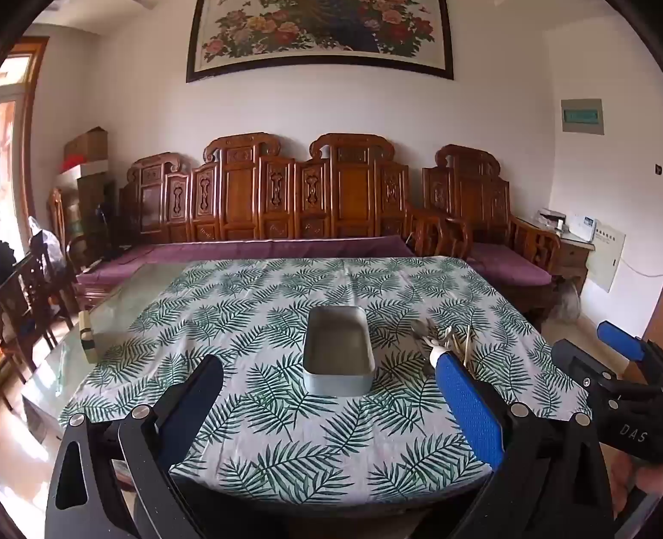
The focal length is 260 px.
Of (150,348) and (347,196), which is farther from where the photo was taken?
(347,196)

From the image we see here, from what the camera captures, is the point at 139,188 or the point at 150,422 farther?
the point at 139,188

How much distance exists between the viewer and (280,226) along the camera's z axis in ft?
5.170

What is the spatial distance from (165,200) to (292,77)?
3.865 ft

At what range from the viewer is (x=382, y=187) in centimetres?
154.2

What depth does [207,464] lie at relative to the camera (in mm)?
268

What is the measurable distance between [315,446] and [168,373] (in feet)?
1.067

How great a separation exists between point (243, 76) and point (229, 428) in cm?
185.6

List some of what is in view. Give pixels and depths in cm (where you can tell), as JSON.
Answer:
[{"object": "grey rectangular box", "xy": [339, 352], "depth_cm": 51.2}, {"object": "carved wooden sofa", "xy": [287, 213], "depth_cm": 156.1}, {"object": "small block", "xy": [88, 337]}, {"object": "leaf-print tablecloth", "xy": [261, 315], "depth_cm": 63.1}]

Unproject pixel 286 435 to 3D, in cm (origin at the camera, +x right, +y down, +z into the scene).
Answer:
(-6.7, 24.8, 33.5)

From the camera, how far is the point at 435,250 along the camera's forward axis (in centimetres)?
114.7

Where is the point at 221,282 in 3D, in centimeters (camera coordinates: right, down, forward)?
(-35.4, 3.8, 79.4)

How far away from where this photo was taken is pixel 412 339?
0.551 m

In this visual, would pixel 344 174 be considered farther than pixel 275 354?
Yes

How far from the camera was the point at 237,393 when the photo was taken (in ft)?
1.320

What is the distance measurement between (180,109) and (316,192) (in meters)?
1.173

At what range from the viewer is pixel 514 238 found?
4.905ft

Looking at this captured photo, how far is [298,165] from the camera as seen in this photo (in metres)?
1.516
